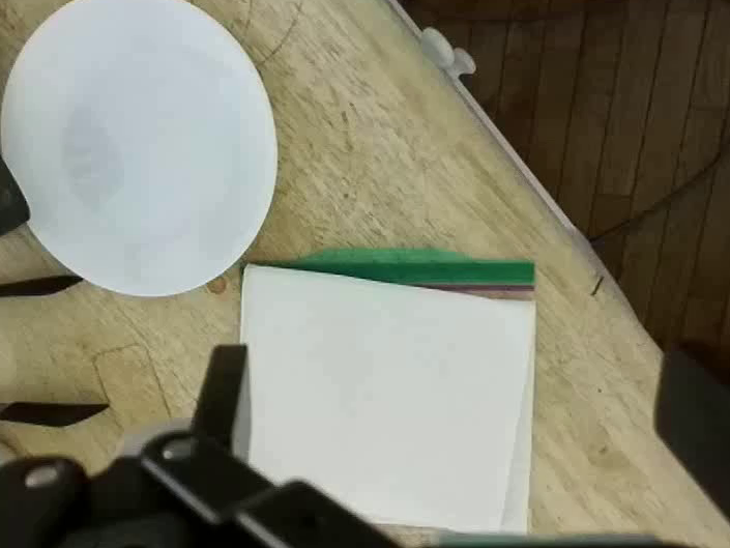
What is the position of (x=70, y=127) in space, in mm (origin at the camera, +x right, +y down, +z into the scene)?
(-173, -86, 436)

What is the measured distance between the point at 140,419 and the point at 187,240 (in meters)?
0.128

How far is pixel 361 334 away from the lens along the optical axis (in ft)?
1.417

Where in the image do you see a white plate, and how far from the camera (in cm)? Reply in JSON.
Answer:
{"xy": [139, 141], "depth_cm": 43.1}

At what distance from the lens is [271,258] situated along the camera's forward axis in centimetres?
43.9

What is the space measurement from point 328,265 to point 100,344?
0.161 metres

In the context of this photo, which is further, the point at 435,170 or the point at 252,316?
the point at 252,316

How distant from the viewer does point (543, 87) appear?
1.289 metres

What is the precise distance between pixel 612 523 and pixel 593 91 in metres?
0.972

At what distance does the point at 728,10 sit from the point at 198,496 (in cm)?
131.6

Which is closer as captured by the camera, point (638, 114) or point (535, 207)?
point (535, 207)

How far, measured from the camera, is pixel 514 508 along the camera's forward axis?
44.2 cm

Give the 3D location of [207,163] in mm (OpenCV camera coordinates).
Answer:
(-90, -63, 426)

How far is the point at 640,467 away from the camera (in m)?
0.426

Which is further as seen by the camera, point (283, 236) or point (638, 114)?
point (638, 114)

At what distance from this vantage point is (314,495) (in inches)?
3.78

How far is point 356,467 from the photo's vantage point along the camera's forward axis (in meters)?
0.451

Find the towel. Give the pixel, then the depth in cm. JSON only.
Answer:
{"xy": [388, 391], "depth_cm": 43.7}

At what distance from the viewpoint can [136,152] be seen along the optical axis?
0.433 meters
